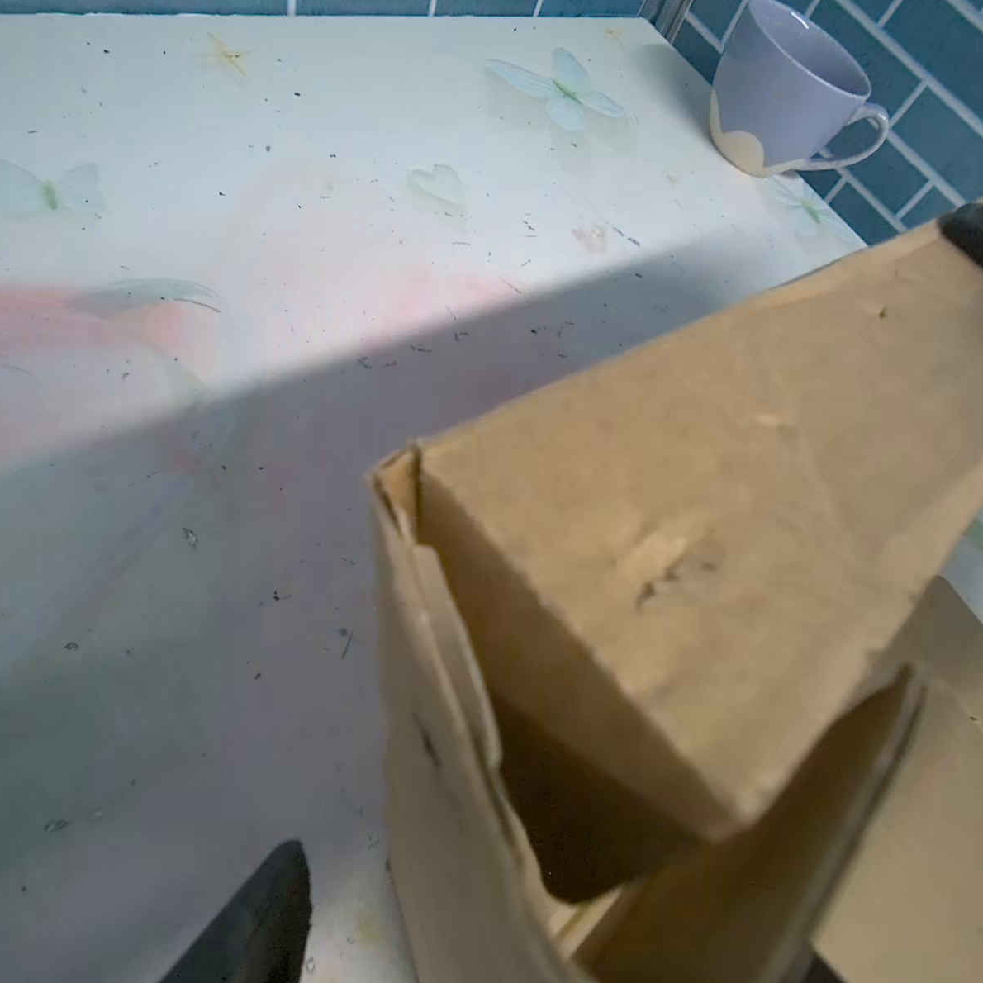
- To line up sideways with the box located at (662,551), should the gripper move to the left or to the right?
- Right
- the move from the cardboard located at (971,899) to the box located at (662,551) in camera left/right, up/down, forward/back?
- 187 mm to the left; 141 mm up; 171 mm back
